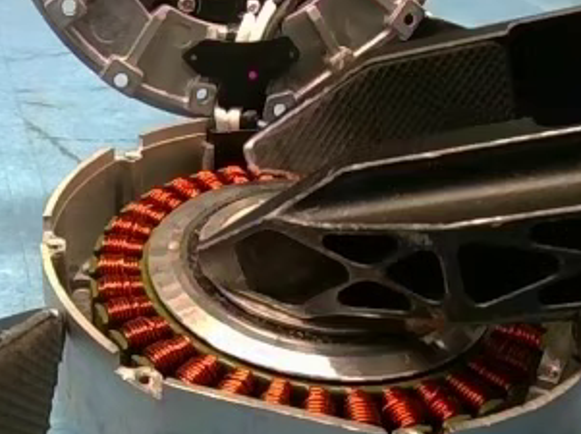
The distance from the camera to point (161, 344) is 4.5 in.
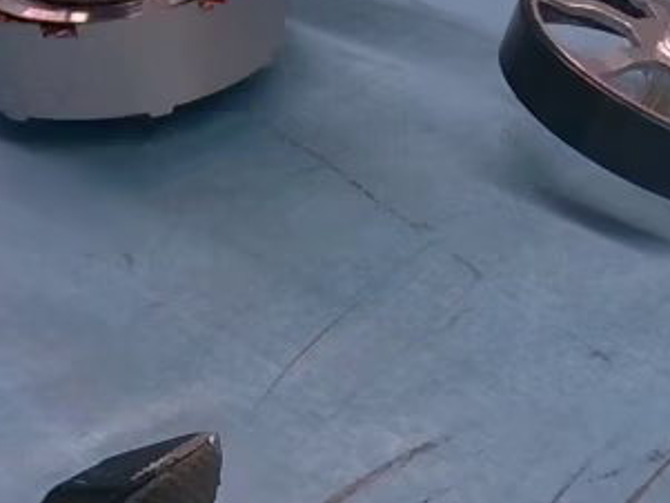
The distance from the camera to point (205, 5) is 9.3 in.
